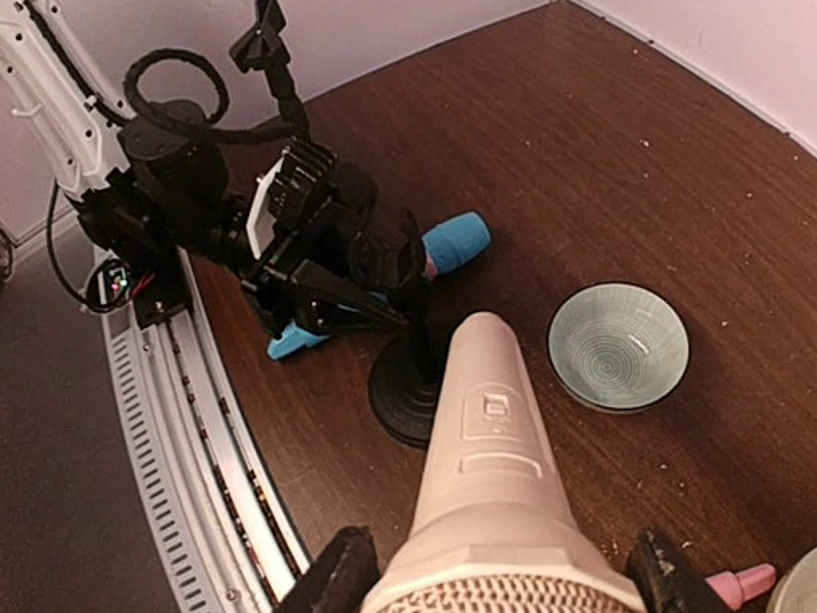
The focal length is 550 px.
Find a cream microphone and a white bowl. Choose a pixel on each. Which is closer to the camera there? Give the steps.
Cream microphone: at (496, 571), depth ≈ 6.5 cm
White bowl: at (618, 338), depth ≈ 45.5 cm
Depths: 6.5 < 45.5
Answer: cream microphone
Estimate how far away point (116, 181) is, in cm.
34.7
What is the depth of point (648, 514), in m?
0.379
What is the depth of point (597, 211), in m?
0.565
